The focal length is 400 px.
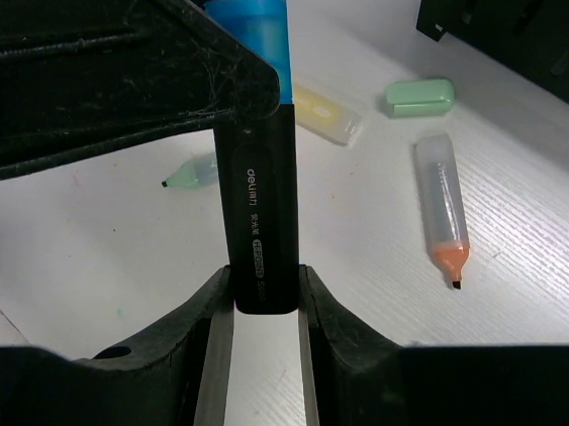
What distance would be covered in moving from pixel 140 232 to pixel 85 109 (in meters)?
0.235

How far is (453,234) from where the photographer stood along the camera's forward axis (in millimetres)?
255

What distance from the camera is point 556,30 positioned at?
0.210 meters

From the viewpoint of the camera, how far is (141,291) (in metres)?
0.307

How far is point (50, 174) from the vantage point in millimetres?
340

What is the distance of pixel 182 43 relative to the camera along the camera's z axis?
9.1cm

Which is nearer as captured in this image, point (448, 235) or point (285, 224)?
point (285, 224)

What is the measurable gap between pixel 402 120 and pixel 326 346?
0.241 m

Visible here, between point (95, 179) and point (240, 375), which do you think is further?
point (95, 179)

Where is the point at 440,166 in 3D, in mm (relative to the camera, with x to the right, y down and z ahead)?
(103, -31, 264)

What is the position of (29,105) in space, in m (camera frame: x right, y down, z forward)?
(-0.057, -0.024, 0.088)

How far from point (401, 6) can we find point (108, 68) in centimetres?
27.0

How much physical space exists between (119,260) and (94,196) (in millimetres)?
59

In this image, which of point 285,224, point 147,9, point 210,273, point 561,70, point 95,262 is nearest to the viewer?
point 147,9

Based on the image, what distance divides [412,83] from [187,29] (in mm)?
217

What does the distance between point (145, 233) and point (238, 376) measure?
0.130 m

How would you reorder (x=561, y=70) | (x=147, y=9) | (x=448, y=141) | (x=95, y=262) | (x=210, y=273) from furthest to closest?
(x=95, y=262) → (x=210, y=273) → (x=448, y=141) → (x=561, y=70) → (x=147, y=9)

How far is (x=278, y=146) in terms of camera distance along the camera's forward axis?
126mm

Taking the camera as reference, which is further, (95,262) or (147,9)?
(95,262)

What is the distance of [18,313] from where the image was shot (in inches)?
12.87

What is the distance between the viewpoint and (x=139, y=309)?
1.002ft

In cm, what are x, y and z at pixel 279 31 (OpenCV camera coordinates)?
(-0.2, -5.4, 12.0)

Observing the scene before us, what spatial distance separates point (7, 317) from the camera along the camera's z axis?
0.329 metres
